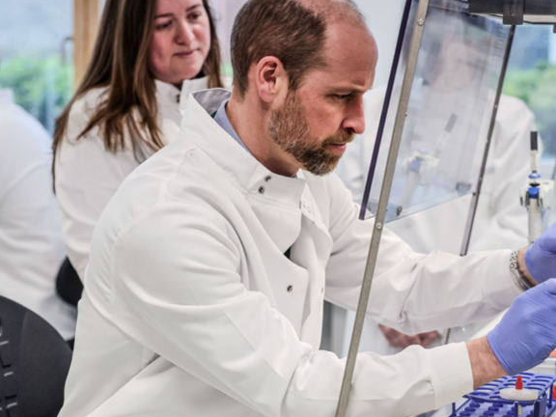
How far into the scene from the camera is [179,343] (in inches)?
50.5

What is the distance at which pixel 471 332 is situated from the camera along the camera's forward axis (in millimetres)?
1970

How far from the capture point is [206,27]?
8.12 ft

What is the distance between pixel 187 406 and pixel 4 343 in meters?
0.45

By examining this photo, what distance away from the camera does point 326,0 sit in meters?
1.37

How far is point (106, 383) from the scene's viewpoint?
1.41 meters

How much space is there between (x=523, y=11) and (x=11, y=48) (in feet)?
10.1

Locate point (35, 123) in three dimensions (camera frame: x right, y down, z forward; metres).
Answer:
(-0.77, -0.27, 2.95)

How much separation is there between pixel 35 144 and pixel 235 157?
1.61 metres

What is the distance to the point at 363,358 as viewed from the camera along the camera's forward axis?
1.27m

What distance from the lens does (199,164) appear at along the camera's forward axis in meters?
1.40

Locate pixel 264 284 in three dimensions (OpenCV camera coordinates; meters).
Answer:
(-0.02, 0.12, 1.41)

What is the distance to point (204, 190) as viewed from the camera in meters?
1.36

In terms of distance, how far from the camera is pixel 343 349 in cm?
332

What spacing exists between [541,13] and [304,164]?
1.40 ft

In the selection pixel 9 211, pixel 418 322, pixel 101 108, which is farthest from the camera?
pixel 9 211

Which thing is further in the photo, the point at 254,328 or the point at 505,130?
the point at 505,130

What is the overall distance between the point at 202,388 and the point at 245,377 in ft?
0.44

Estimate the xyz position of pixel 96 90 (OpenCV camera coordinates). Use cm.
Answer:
(-47, -31, 241)

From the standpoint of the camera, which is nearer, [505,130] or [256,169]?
[256,169]

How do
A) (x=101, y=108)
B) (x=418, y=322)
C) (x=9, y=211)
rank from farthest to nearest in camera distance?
(x=9, y=211)
(x=101, y=108)
(x=418, y=322)

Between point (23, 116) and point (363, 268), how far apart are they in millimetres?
1549

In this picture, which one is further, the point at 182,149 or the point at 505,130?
the point at 505,130
